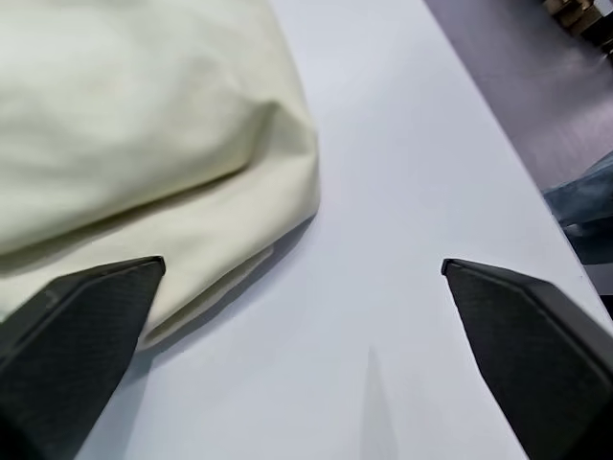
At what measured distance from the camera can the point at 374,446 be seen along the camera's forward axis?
0.12 metres

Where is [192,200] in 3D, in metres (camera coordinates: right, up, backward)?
(-0.046, 0.018, -0.117)

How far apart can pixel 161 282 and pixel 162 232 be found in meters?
0.02

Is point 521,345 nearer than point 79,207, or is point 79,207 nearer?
point 521,345

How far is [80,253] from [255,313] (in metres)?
0.06

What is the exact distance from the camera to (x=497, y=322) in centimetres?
7.3

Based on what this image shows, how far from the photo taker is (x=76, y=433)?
6.2 cm

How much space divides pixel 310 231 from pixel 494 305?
8.6 centimetres

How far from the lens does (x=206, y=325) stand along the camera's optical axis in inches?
4.29

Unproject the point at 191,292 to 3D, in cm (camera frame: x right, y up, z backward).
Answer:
(-4.2, -1.7, -10.5)

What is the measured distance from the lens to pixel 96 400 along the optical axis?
0.07m

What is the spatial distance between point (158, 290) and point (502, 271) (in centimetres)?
10.6

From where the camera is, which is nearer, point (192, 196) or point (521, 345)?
point (521, 345)

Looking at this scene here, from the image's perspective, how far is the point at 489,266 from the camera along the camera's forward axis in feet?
0.28

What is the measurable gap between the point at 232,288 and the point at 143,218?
0.138 feet

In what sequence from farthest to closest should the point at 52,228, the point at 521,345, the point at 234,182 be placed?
the point at 234,182 → the point at 52,228 → the point at 521,345

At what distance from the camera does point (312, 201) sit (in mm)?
140

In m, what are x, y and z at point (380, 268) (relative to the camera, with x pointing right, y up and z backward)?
(0.040, -0.012, -0.158)

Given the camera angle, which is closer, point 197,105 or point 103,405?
point 103,405

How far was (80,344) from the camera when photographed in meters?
0.06

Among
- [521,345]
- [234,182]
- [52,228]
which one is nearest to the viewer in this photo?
[521,345]

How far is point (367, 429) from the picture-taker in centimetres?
12.6

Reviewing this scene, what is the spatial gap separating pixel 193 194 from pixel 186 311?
0.155 feet
